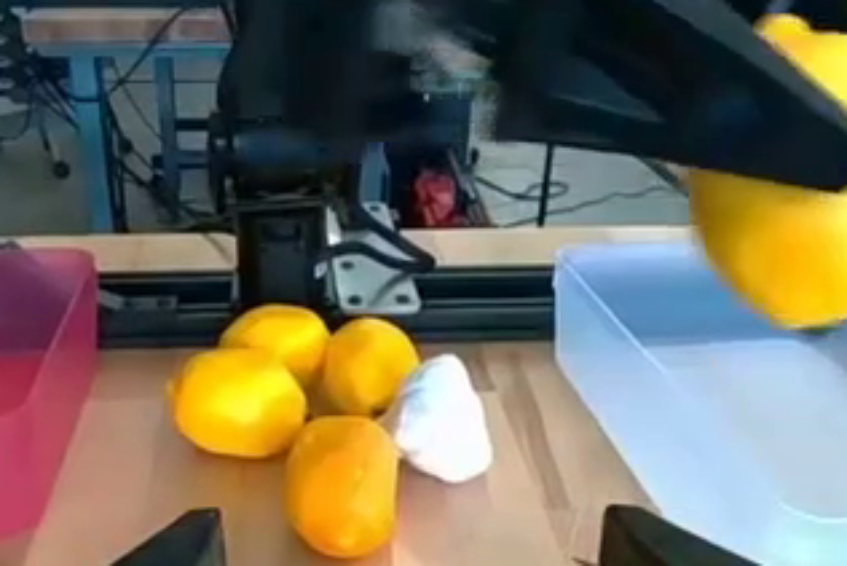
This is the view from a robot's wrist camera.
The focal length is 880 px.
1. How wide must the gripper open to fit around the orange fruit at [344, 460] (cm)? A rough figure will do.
~5 cm.
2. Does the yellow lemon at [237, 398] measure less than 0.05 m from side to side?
No.
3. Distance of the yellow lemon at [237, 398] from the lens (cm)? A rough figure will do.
~43 cm.
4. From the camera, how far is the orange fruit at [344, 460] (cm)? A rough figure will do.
~37 cm.
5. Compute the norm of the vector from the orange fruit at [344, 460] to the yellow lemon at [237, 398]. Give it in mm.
~79 mm.
